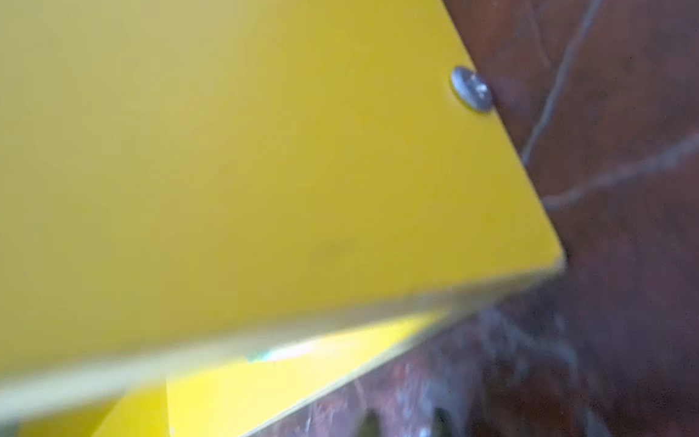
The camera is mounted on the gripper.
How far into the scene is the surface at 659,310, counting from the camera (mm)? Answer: Roughly 58 mm from the viewpoint.
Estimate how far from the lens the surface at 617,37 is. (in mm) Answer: 60 mm or so.
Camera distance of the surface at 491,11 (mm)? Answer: I'd say 81 mm.
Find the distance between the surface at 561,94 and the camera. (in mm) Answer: About 69 mm.
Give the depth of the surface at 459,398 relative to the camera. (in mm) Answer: That's 98 mm.
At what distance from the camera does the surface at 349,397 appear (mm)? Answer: Its depth is about 146 mm.
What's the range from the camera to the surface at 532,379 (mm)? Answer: About 80 mm.
